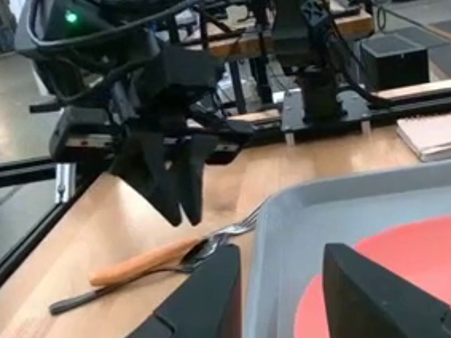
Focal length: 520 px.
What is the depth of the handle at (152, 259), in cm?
48.4
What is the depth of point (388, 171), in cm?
54.1
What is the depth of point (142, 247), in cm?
54.6
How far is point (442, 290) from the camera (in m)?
0.371
